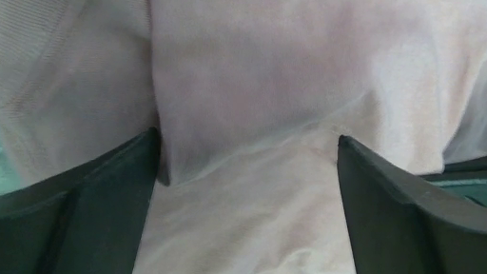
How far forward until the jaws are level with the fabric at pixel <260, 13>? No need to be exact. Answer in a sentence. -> To be level with the fabric at pixel <260, 13>, the gripper must still advance 4 centimeters.
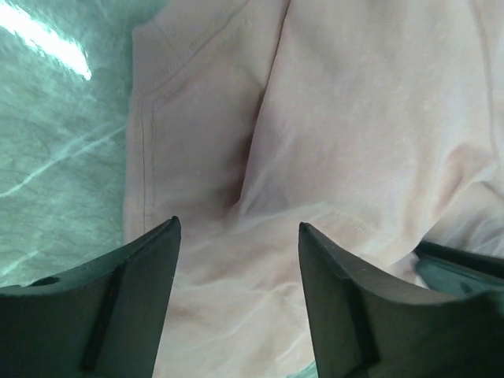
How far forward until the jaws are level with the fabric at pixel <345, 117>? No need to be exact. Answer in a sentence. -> To be level with the fabric at pixel <345, 117>, the gripper must still advance 6 centimeters.
